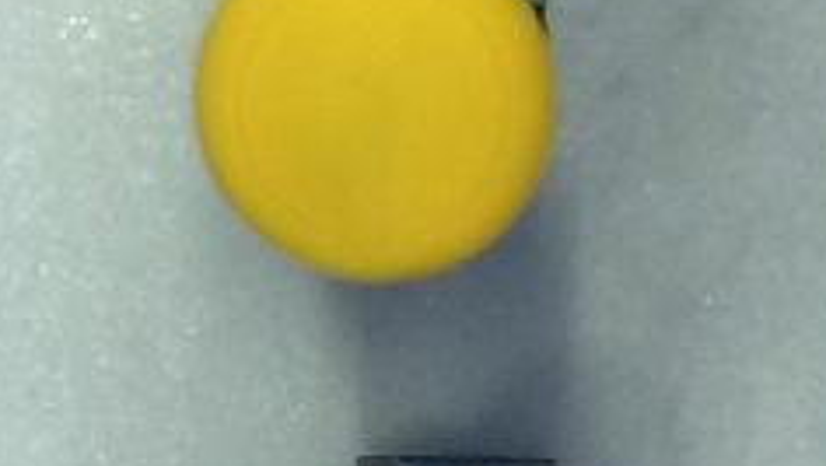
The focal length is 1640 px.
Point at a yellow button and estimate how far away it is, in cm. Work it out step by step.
Position in the image: (376, 64)
Edges: (197, 98), (554, 98)
Span in pixels = 554 - 197 = 357 px
Actual span ≈ 3.9 cm
Distance = focal length · actual span / span in pixels = 1640 · 3.9 / 357 = 17.9 cm
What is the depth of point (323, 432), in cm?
27.0
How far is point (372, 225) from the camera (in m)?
0.180
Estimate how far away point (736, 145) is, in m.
0.265
